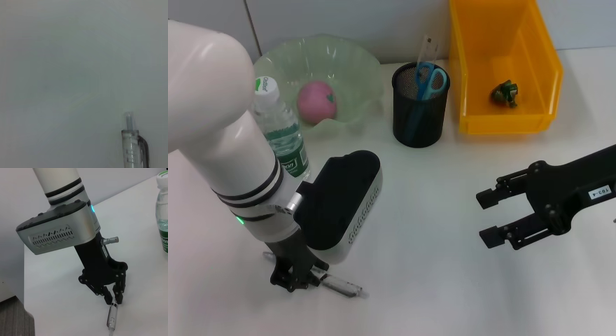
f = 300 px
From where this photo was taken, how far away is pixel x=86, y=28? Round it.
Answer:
About 21 centimeters
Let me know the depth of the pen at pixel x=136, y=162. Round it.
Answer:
About 19 centimeters
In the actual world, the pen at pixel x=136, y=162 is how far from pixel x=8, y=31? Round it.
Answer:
About 12 centimeters
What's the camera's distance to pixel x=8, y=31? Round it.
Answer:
About 21 centimeters
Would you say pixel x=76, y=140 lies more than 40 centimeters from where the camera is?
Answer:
Nope
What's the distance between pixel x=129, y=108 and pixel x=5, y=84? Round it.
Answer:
About 9 centimeters
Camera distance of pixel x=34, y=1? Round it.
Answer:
About 21 centimeters
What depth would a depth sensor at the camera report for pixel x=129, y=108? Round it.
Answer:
About 20 centimeters
